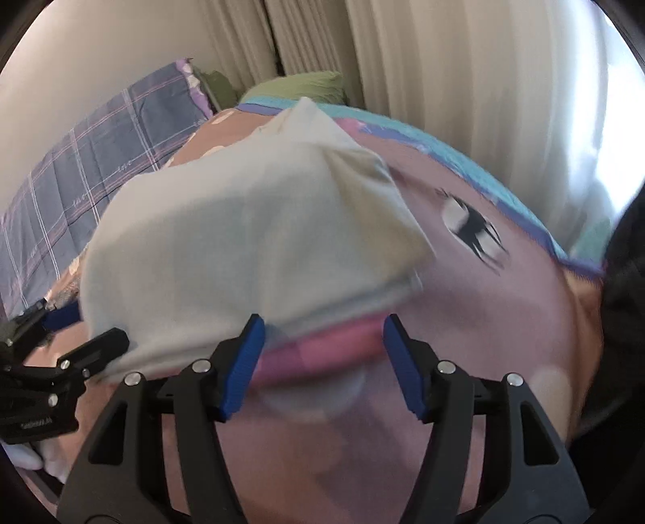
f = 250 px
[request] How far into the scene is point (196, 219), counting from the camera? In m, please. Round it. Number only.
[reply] 0.14
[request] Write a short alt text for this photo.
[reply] Robot gripper facing a folded cloth on a bed with colourful bedding.
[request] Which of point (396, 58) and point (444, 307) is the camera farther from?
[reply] point (396, 58)
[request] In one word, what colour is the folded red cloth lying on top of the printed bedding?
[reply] White; it isn't red.
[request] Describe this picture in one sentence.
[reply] A black gripper with blue-tipped fingers is in front of a folded white cloth lying on pink printed bedding, with pillows and pale curtains behind.
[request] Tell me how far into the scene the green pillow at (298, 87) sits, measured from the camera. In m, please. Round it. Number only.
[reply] 0.54
